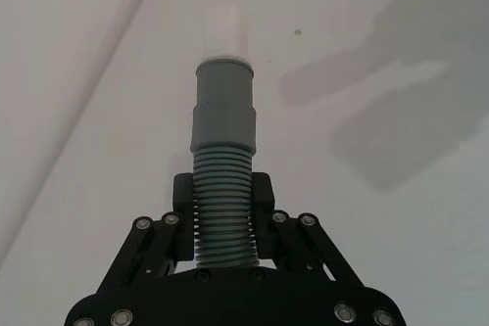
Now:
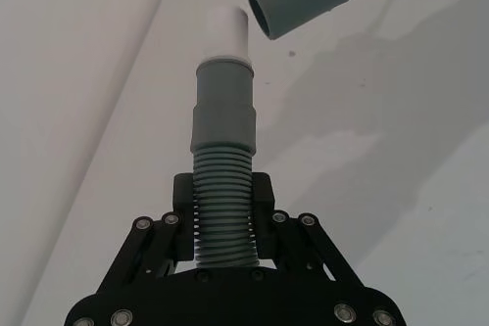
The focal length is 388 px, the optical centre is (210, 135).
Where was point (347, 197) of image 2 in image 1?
[346, 183]
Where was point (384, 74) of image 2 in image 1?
[396, 60]
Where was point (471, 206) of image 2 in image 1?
[475, 203]
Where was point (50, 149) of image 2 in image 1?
[29, 103]
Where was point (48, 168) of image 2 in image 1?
[25, 124]
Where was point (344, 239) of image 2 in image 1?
[339, 226]
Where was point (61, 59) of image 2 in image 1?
[49, 7]
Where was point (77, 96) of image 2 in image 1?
[63, 50]
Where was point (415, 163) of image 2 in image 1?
[420, 154]
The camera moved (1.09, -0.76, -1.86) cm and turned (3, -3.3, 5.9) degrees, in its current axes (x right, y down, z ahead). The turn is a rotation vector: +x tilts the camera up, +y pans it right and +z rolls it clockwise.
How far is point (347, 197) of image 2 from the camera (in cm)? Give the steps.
Match in image 1: (346, 183)
Lens distortion: small
With the camera's turn undone = (346, 183) rotated by (-3, 3.3, -5.9) degrees = (378, 189)
Disparity in x = 378 - 347 = 31 px
Pixels from centre = 378 - 210 = 168 px
Depth = (focal length * move right - pixels from centre * move ahead) / disparity = (388 * 1.09 - 168 * (-1.86)) / 31 = (422.92 - (-312.48)) / 31 = 735.4 / 31 = 23.7 cm
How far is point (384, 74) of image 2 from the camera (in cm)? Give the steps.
Match in image 1: (396, 60)
Lens distortion: small
With the camera's turn undone = (396, 60) rotated by (-3, 3.3, -5.9) degrees = (414, 59)
Disparity in x = 414 - 384 = 30 px
Pixels from centre = 414 - 210 = 204 px
Depth = (focal length * move right - pixels from centre * move ahead) / disparity = (388 * 1.09 - 204 * (-1.86)) / 30 = (422.92 - (-379.44)) / 30 = 802.36 / 30 = 26.7 cm
